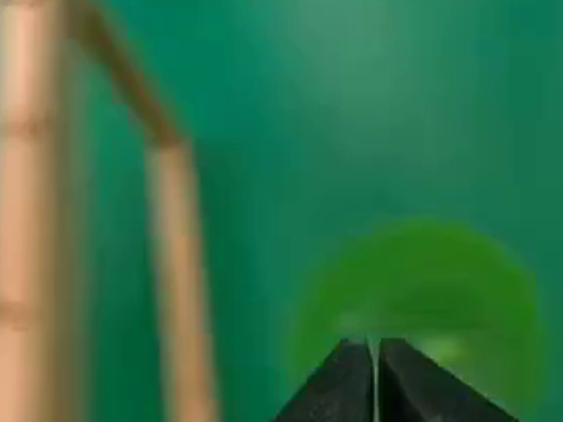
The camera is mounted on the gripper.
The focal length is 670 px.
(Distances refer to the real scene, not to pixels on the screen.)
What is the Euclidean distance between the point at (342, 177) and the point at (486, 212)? approx. 0.085 m
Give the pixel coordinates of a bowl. (420, 310)
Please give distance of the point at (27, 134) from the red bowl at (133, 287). not in frame
